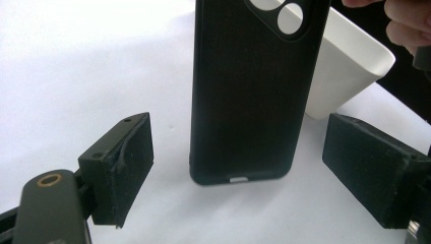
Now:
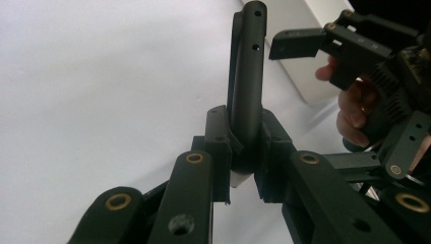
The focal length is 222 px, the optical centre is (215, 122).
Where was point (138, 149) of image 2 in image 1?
hidden
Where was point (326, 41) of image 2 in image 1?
moved
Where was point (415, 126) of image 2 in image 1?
out of view
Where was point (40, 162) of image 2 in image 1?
out of view
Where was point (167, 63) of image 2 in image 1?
[127, 91]
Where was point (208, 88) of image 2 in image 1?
[184, 114]
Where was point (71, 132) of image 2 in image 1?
out of view
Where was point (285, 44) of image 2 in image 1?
moved
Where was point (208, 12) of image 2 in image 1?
[177, 39]
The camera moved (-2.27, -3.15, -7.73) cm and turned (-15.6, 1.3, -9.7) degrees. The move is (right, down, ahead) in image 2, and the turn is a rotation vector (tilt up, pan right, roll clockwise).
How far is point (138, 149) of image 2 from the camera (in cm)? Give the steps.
Same point in image 1: hidden, so can't triangulate
Depth by eye ~ 24.4 cm
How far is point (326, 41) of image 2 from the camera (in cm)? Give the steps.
Same point in image 1: it moved, so can't triangulate
Depth by eye ~ 17.8 cm
